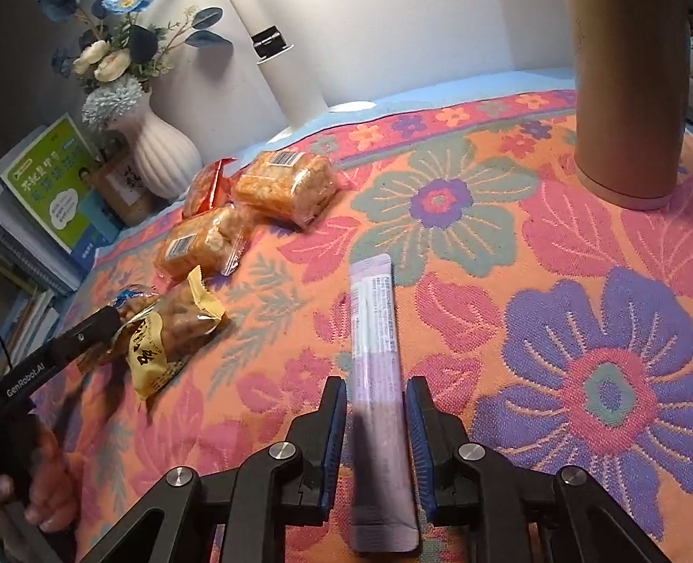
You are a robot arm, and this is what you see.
Who is nearer to the camera, pixel <362, 437> or pixel <423, 180>?
Pixel <362, 437>.
What's the 3D distance pixel <632, 448> to pixel <339, 50>?
0.456 meters.
what depth is pixel <89, 419> at
0.214 meters.
From the camera, how far is pixel <632, 448>?
0.075 meters.
At what distance from the camera does pixel <397, 166> appear?
0.241 meters.
Depth-wise, which is further back, pixel <252, 413> or pixel <339, 50>?
Pixel <339, 50>.
How much distance lies between pixel <252, 413> and pixel <89, 419>, point to point?
0.193 meters.
